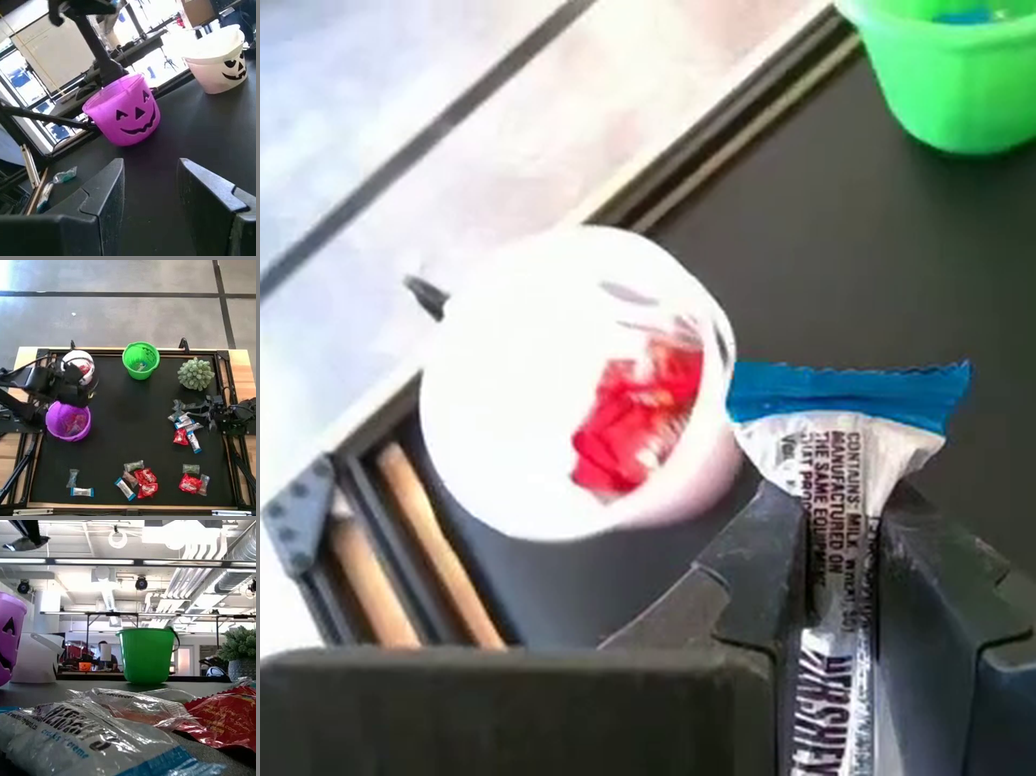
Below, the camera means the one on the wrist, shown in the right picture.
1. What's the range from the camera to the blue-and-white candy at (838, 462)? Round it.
9 cm
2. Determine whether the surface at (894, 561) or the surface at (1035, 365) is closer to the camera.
the surface at (894, 561)
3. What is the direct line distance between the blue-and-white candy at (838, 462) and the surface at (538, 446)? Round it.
31 cm
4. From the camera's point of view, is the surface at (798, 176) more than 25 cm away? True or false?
true
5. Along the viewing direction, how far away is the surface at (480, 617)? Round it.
44 cm
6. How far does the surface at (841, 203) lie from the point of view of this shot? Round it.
43 cm
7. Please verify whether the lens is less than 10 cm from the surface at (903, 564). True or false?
true
